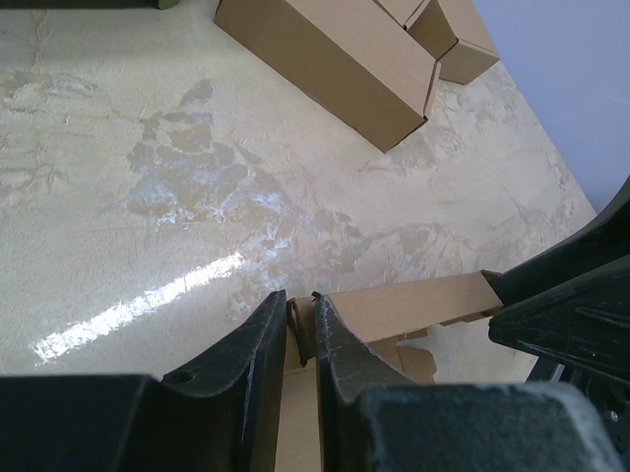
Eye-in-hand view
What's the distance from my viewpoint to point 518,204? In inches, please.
18.1 in

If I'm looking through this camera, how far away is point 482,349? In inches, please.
12.9 in

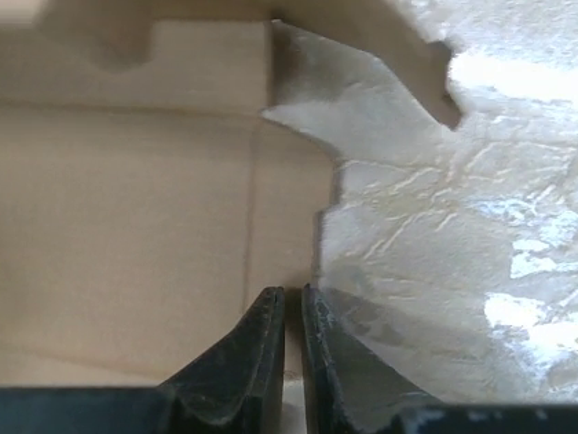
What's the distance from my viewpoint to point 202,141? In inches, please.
6.1 in

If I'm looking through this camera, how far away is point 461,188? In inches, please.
5.5 in

